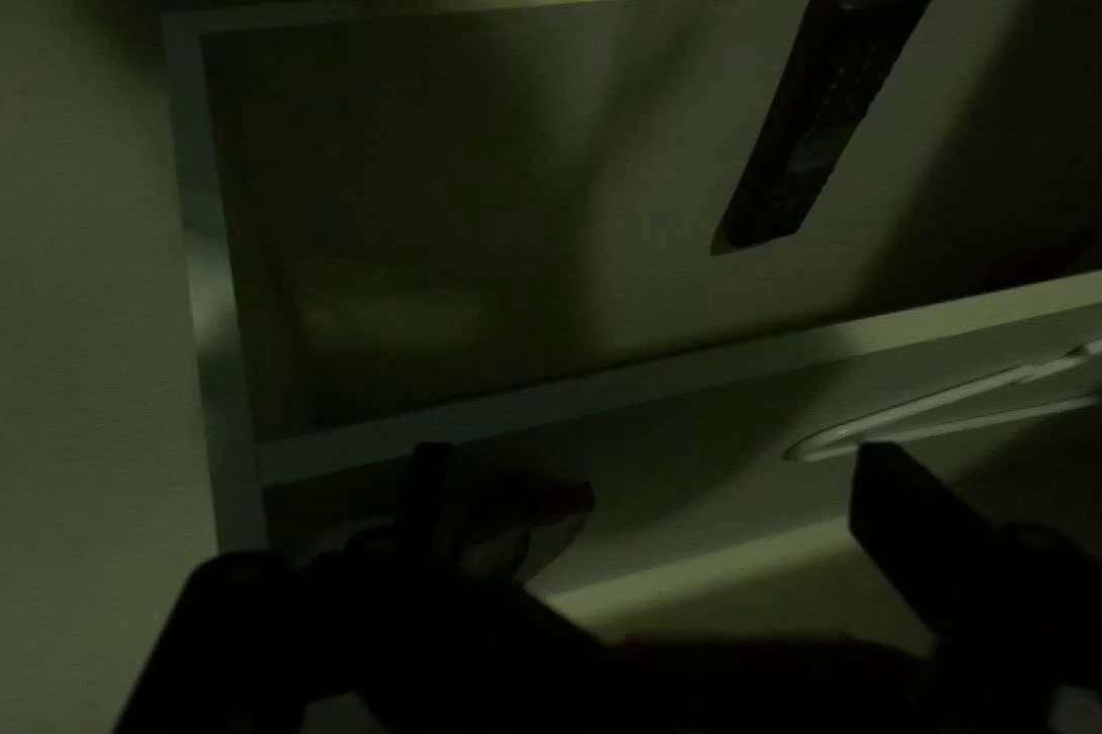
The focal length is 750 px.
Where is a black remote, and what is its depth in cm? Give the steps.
Pixel: (807, 144)
Edges: (772, 99), (848, 142)
Apparent size = sqrt((848 - 772)**2 + (142 - 99)**2) = 87 px
Actual size ~ 4.8 cm
Distance from the camera = focal length * actual size / apparent size = 750 * 4.8 / 87 = 41.4 cm
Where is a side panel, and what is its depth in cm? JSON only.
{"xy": [210, 285], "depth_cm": 23.6}
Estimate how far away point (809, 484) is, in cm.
43.5
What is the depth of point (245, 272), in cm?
28.4
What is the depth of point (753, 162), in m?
0.450
